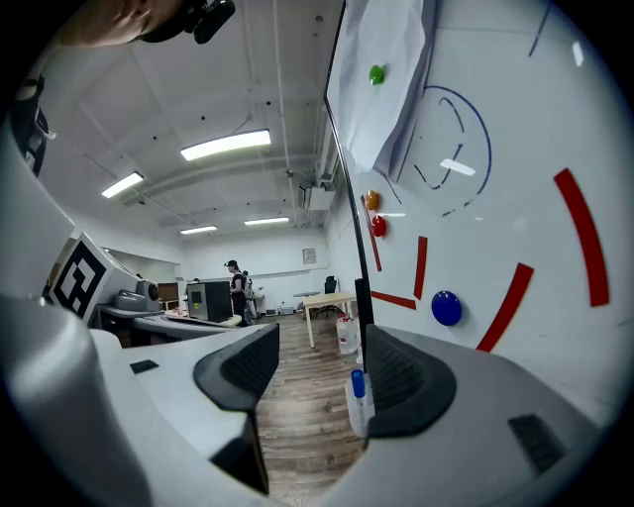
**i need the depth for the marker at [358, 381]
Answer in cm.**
Around 15.3 cm

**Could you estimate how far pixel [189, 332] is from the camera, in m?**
Around 0.082 m

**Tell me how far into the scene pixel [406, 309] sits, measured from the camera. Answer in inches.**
Around 6.0 in

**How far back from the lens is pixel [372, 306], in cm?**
Around 24.1 cm

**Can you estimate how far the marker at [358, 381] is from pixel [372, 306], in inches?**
Around 4.8 in

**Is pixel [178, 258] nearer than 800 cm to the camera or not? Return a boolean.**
True

